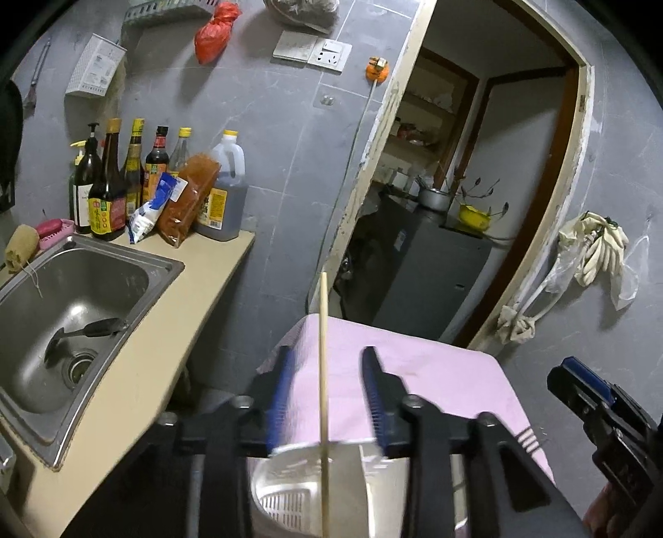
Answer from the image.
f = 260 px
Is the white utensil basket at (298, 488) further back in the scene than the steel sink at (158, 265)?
no

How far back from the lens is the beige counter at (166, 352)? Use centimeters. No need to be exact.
approximately 27 centimeters

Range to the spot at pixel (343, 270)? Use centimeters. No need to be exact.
approximately 180 centimeters

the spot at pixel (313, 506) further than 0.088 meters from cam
yes

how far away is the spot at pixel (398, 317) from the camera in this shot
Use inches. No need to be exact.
approximately 51 inches

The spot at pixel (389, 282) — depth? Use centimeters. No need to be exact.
approximately 120 centimeters

